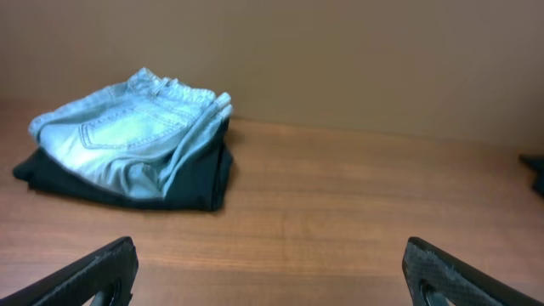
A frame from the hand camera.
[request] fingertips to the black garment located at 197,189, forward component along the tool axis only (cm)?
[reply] 25.7 cm
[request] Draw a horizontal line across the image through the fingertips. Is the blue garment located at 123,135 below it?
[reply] No
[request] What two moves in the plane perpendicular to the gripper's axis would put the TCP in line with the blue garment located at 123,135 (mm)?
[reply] 230 mm left and 89 mm down
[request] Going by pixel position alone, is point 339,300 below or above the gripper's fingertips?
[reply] Below
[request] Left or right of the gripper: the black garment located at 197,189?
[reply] Left
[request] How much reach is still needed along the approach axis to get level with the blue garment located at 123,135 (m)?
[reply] 0.322 m
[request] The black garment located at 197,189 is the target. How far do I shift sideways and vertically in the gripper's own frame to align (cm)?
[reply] 10.6 cm left and 14.6 cm down
